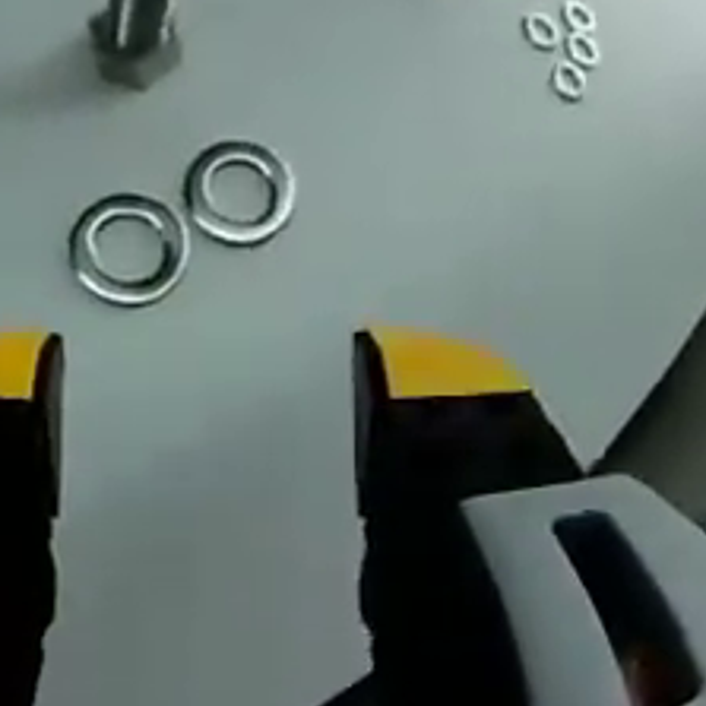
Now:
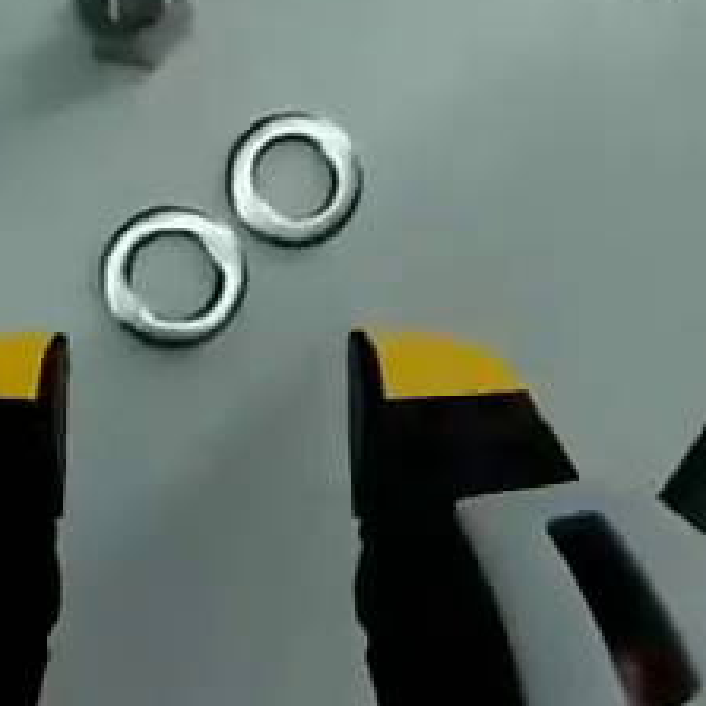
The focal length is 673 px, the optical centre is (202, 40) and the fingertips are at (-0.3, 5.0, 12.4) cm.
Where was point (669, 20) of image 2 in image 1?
[588, 131]
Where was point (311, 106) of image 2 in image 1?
[266, 142]
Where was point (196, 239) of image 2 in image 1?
[152, 225]
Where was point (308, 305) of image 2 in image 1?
[239, 290]
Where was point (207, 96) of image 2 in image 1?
[182, 118]
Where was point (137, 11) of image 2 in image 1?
[137, 38]
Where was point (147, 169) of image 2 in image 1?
[122, 166]
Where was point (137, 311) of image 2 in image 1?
[96, 275]
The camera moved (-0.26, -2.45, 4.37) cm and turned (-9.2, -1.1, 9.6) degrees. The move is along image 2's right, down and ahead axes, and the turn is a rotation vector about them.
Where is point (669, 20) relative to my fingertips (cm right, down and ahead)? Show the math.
In image 1: (588, 131)
Lens distortion: too large to triangulate
Estimated depth ≈ 20.7 cm
Right of the camera ≈ 17.5 cm
Down from the camera ≈ -0.7 cm
Offset = (right, down, depth) - fingertips = (17.5, -0.7, 20.7) - (-0.3, 5.0, 12.4) = (17.8, -5.7, 8.3) cm
Would closing now pinch that exact spot? no
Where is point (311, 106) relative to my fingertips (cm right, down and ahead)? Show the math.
In image 1: (266, 142)
Lens distortion: small
Without the rotation = (266, 142) rotated by (9.2, 1.1, -9.6) degrees = (285, 21)
Parallax in y = 21 - 106 = -85 px
Pixels from centre = 21 - 40 = -19 px
Depth = (focal length · move down - pixels from centre · move ahead) / parallax = (673 · (-2.45) - (-19) · 4.37) / (-85) = (-1648.85 - (-83.03)) / (-85) = -1565.82 / (-85) = 18.4 cm
Right of the camera = (x - centre x) · depth / focal length = (311 - 202) · 18.4 / 673 = 3.0 cm
Down from the camera = (y - centre y) · depth / focal length = (106 - 40) · 18.4 / 673 = 1.8 cm
Offset = (right, down, depth) - fingertips = (3.0, 1.8, 18.4) - (-0.3, 5.0, 12.4) = (3.3, -3.2, 6.0) cm
Would closing now pinch that exact spot? no
